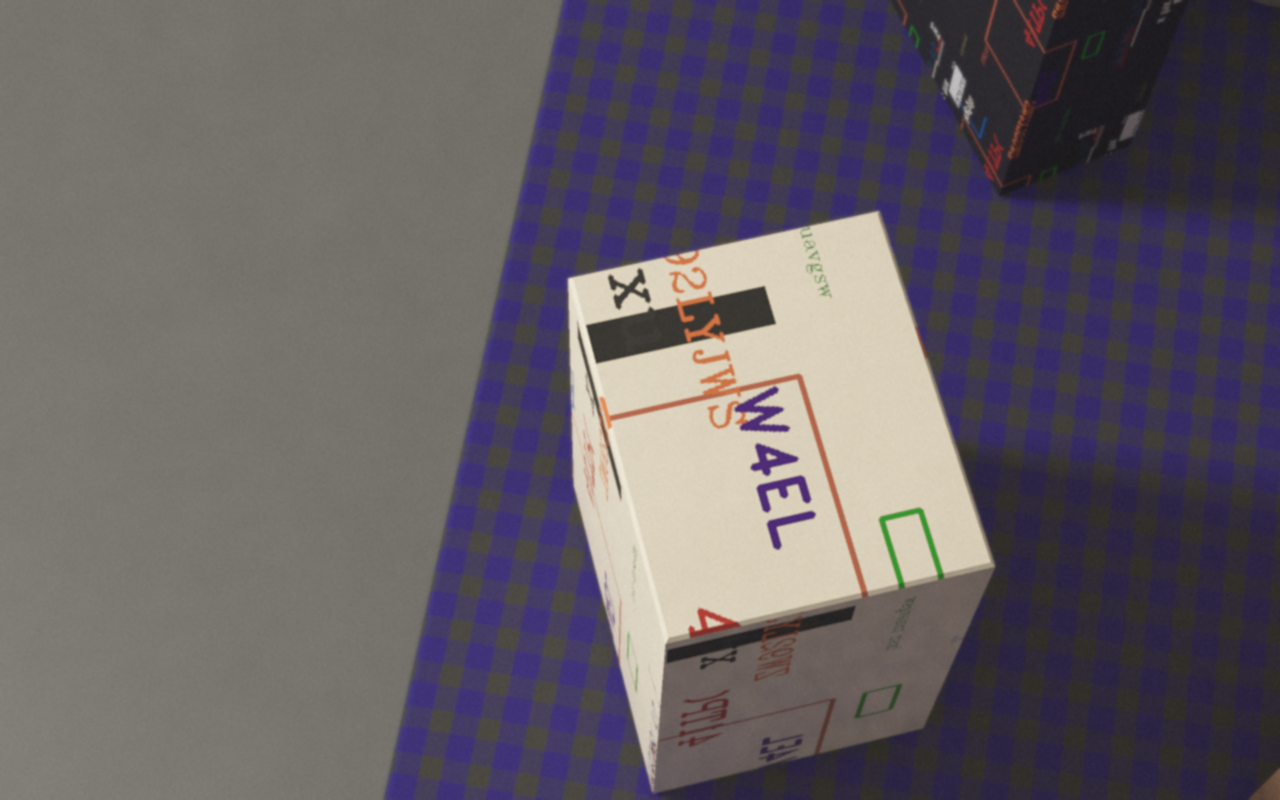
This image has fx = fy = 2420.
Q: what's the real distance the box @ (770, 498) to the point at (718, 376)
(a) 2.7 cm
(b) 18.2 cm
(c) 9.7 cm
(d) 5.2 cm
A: a
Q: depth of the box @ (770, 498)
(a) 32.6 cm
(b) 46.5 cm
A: b
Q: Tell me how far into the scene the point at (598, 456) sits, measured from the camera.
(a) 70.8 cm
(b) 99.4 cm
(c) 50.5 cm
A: c
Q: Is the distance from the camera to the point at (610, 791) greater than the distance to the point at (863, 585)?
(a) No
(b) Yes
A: b
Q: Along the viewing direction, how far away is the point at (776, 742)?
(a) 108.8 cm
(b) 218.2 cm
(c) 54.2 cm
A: c
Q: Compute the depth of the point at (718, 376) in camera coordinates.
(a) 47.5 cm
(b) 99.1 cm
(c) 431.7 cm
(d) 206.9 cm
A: a
